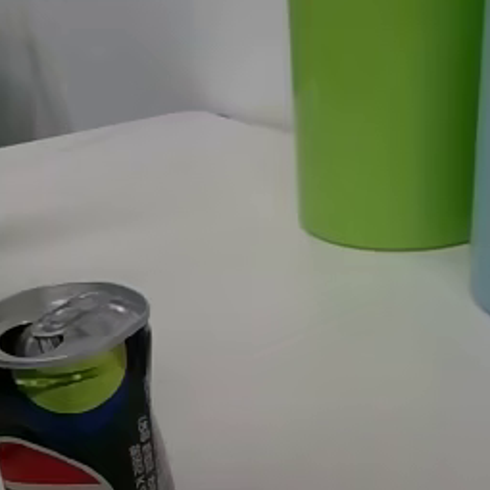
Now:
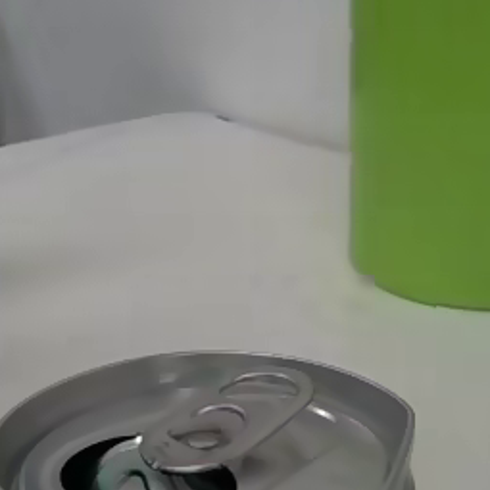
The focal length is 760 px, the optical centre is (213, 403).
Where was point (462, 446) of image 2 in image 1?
[351, 342]
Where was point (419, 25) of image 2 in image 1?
[333, 23]
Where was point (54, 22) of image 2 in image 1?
[79, 35]
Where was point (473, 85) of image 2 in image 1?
[375, 69]
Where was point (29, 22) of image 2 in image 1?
[58, 36]
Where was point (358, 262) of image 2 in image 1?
[304, 221]
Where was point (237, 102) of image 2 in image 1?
[233, 102]
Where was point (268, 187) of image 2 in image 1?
[248, 170]
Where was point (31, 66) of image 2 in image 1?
[60, 76]
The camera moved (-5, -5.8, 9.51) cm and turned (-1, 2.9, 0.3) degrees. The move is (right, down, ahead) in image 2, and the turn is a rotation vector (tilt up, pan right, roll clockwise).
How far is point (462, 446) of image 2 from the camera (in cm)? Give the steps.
In image 1: (351, 342)
Lens distortion: small
Without the rotation = (351, 342) rotated by (1, -2.9, -0.3) degrees = (311, 329)
Parallax in x = 311 - 462 = -151 px
Pixels from centre = 311 - 213 = 98 px
Depth = (focal length * move right - pixels from centre * move ahead) / parallax = (760 * (-5) - 98 * 9.51) / (-151) = (-3800 - 931.98) / (-151) = -4731.98 / (-151) = 31.3 cm
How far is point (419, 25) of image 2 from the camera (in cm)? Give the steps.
In image 1: (333, 23)
Lens distortion: too large to triangulate
Estimated depth ≈ 35.4 cm
